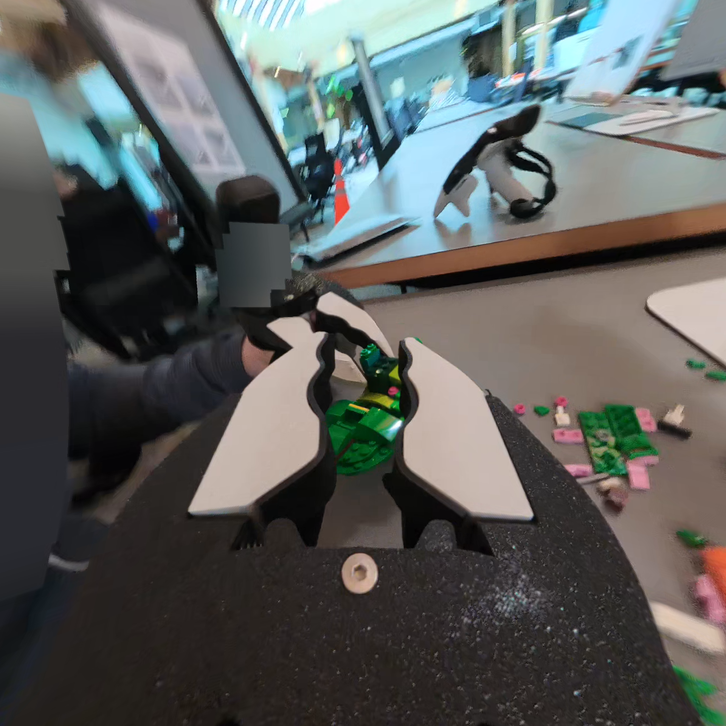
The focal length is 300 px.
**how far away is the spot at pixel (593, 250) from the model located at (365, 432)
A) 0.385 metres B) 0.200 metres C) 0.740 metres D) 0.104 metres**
A

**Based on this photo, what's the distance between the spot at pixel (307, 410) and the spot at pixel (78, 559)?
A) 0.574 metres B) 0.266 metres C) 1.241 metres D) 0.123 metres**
B

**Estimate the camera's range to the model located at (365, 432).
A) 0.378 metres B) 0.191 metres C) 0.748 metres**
B

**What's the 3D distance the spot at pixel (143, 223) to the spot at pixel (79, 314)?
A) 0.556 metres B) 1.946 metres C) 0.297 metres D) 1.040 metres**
A

